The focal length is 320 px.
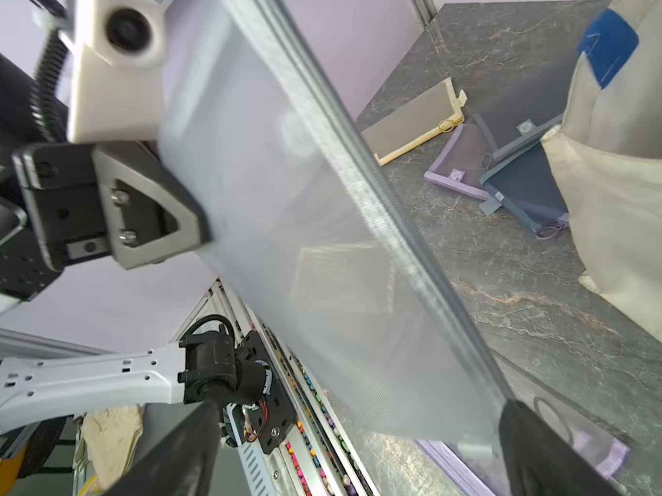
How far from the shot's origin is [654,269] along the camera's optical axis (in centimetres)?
23.7

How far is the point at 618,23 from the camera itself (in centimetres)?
19.2

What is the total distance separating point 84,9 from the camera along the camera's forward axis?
139mm

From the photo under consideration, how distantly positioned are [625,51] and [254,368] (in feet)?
1.819

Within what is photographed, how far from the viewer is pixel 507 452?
8.8 centimetres

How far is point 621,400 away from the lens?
28.0 centimetres

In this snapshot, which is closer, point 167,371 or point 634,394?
point 634,394

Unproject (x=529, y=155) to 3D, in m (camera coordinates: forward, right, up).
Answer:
(0.420, 0.274, 0.119)

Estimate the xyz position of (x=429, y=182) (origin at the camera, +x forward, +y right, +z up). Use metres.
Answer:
(0.520, 0.164, 0.102)

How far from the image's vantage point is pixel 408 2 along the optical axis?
685 millimetres

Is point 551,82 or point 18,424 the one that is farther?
point 551,82

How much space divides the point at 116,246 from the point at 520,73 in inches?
22.92

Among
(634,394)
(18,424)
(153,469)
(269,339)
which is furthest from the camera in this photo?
(269,339)

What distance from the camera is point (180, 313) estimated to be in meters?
0.799

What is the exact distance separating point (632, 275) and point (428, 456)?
27.2 cm

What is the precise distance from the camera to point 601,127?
21.2cm

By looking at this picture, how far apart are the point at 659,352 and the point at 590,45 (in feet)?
0.865

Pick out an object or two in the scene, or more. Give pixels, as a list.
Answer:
- pouch (293, 233)
